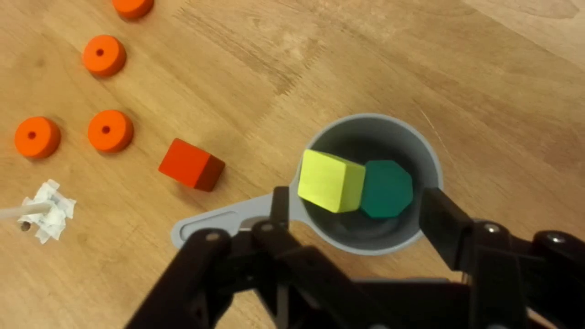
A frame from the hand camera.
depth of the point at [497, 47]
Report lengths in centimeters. Roughly 26.5 cm.
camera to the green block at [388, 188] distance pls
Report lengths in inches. Roughly 8.6 in.
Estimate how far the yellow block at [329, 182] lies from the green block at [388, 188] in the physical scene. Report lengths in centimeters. Roughly 5.0 cm.
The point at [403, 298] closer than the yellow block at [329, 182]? Yes.
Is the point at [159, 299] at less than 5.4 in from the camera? Yes.
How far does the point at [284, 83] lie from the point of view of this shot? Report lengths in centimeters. Roughly 28.2 cm.
